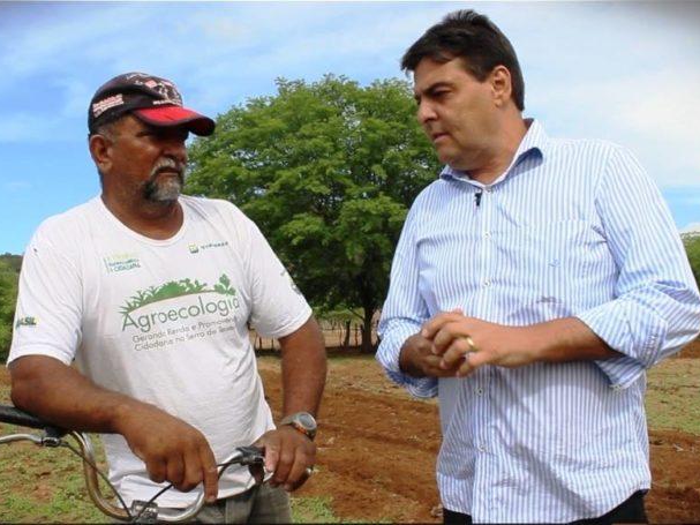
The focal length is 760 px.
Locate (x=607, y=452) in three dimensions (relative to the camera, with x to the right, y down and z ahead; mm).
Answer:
(665, 492, 1980)

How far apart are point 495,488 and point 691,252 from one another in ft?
86.9

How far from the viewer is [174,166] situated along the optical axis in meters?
2.35

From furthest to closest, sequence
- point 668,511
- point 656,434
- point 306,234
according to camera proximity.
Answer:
point 306,234 > point 656,434 > point 668,511

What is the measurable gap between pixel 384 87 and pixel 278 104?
3.98 metres

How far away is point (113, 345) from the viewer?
7.08 feet

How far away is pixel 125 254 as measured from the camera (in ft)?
7.31

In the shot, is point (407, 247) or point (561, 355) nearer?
point (561, 355)

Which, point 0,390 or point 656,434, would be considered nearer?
point 656,434

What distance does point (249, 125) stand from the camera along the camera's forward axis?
27.9 metres

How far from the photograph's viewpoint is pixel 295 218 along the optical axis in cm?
2464

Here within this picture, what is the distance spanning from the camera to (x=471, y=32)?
6.93 feet

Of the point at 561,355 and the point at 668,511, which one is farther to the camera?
the point at 668,511

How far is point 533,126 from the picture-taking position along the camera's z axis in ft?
7.18

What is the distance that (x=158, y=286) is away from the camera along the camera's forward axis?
222 centimetres

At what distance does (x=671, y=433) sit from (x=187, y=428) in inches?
345

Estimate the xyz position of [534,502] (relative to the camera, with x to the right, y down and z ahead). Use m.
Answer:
(0.48, 0.62, 1.98)

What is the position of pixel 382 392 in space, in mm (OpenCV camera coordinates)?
(567, 2296, 13354)

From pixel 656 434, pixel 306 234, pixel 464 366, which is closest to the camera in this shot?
pixel 464 366

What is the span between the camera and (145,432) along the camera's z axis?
5.73 ft

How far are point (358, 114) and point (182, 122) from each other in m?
25.7

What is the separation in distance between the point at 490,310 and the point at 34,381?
1.20m

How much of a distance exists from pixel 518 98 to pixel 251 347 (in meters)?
1.17
